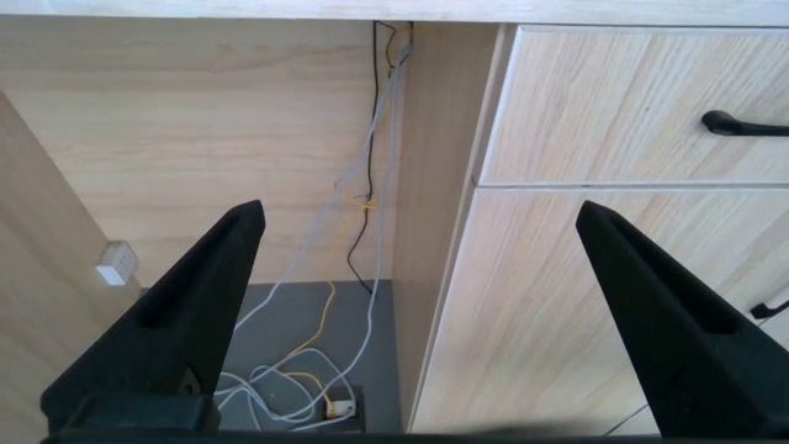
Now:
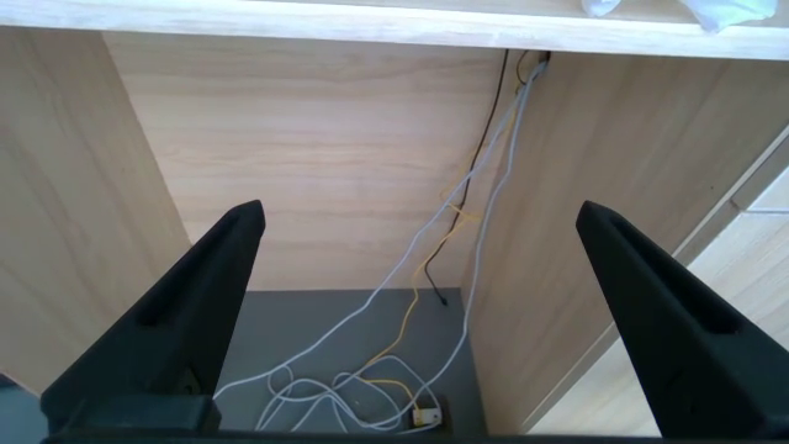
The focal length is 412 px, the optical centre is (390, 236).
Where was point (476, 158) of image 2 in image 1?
[371, 147]
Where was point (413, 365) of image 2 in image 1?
[333, 357]
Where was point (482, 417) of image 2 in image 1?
[397, 410]
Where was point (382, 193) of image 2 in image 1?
[287, 184]
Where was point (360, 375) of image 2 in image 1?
[278, 368]
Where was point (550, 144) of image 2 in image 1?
[412, 129]
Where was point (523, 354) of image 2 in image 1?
[409, 345]
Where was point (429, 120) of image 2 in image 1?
[315, 109]
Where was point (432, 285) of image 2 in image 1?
[356, 277]
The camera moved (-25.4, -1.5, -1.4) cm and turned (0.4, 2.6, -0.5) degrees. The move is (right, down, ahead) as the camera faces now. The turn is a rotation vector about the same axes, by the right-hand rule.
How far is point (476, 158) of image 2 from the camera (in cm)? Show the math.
In image 1: (371, 147)
Lens distortion: small
Without the rotation = (371, 147) rotated by (-0.4, -2.6, 0.5) degrees = (353, 149)
Disparity in x = 353 - 476 = -123 px
Pixels from centre = 353 - 390 = -37 px
Depth = (focal length * move right - pixels from centre * move ahead) / disparity = (412 * (-25.4) - (-37) * (-1.4)) / (-123) = (-10464.8 - 51.8) / (-123) = -10516.6 / (-123) = 85.5 cm
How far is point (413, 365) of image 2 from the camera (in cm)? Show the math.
In image 1: (333, 357)
Lens distortion: small
Without the rotation = (333, 357) rotated by (-0.4, -2.6, 0.5) degrees = (313, 360)
Disparity in x = 313 - 413 = -100 px
Pixels from centre = 313 - 390 = -77 px
Depth = (focal length * move right - pixels from centre * move ahead) / disparity = (412 * (-25.4) - (-77) * (-1.4)) / (-100) = (-10464.8 - 107.8) / (-100) = -10572.6 / (-100) = 105.7 cm
